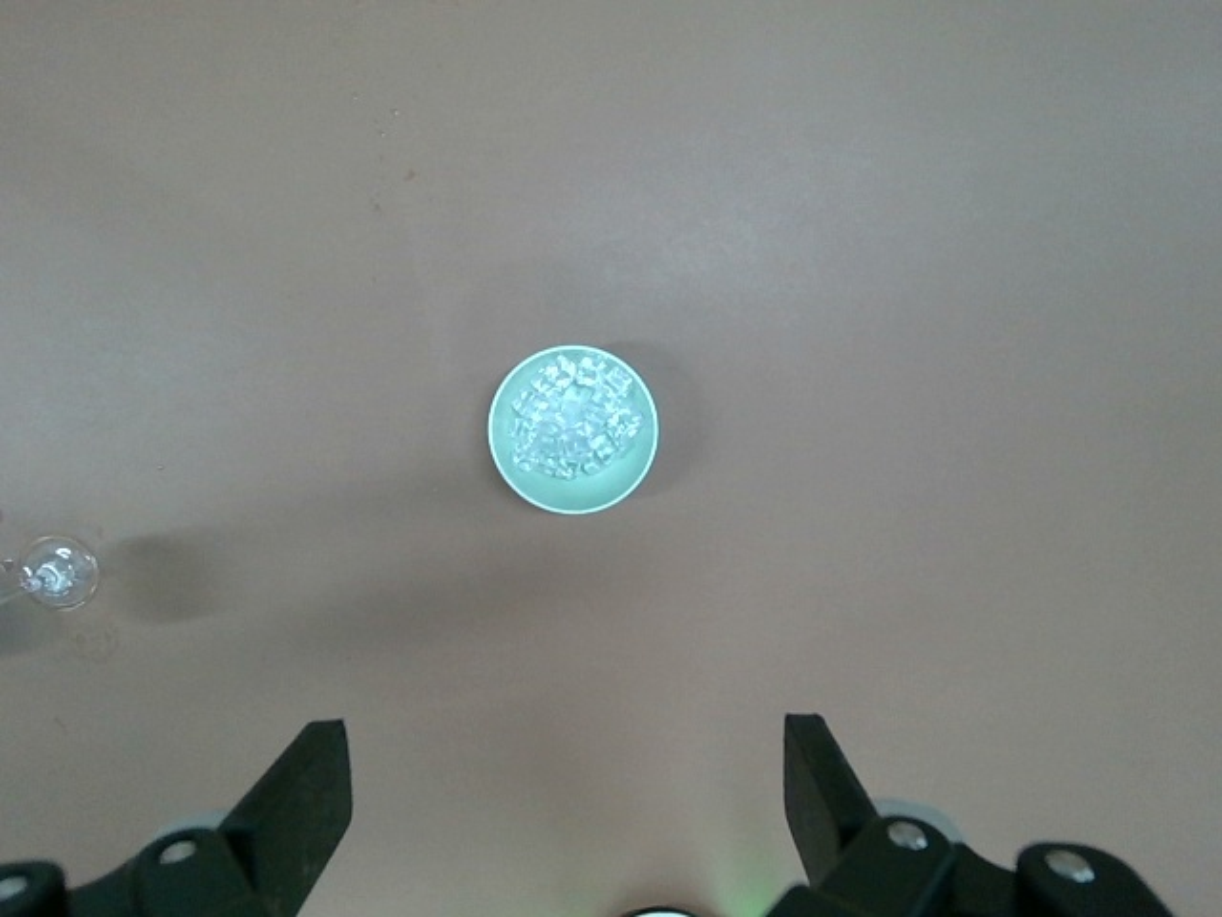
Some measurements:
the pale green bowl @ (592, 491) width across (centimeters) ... 13.5
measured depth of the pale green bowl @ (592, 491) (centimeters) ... 61.0
